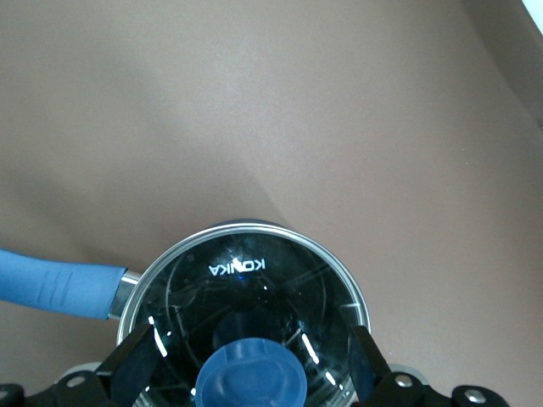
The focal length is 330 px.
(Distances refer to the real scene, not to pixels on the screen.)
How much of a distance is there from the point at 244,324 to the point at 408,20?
0.300m

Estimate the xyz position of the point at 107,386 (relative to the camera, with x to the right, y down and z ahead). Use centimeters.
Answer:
(-5.6, 6.1, 11.0)

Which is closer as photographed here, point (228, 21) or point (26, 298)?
point (26, 298)

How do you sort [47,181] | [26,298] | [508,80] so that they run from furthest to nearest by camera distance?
1. [508,80]
2. [47,181]
3. [26,298]

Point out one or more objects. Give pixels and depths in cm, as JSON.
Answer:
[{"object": "blue knob", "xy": [251, 377], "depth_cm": 18.5}]

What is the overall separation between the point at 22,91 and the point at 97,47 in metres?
0.073

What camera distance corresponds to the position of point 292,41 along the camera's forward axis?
293 millimetres

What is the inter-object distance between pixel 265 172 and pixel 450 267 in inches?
8.16

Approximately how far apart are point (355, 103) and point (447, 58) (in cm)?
9.8

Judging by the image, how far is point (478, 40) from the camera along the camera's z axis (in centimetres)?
30.9

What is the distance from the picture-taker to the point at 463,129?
0.316 metres

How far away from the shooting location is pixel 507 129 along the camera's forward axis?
0.320m

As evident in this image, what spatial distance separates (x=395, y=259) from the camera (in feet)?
1.052

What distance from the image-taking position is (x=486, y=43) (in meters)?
0.310

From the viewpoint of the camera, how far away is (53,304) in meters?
0.209

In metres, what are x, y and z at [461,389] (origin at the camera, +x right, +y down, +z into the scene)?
(0.057, 0.055, 0.099)

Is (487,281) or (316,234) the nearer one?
(316,234)

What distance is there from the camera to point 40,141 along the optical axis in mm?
280
